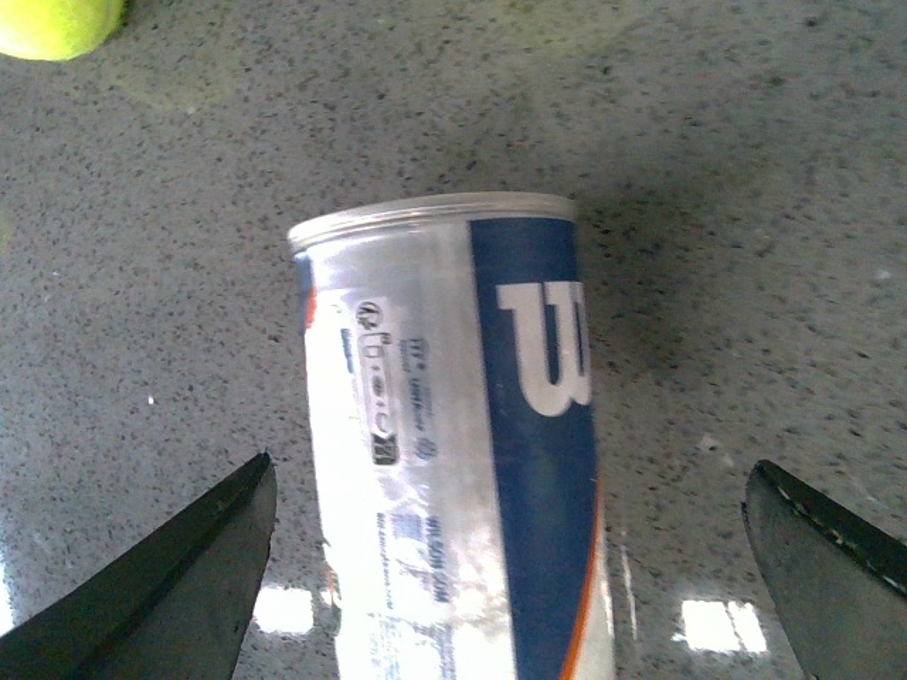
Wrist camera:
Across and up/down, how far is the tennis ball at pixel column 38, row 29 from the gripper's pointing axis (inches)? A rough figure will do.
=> left by 6 inches, up by 3 inches
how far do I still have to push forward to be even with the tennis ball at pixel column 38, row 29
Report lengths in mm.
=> 156 millimeters
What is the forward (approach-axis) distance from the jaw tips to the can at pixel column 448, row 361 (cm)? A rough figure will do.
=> 2 centimeters
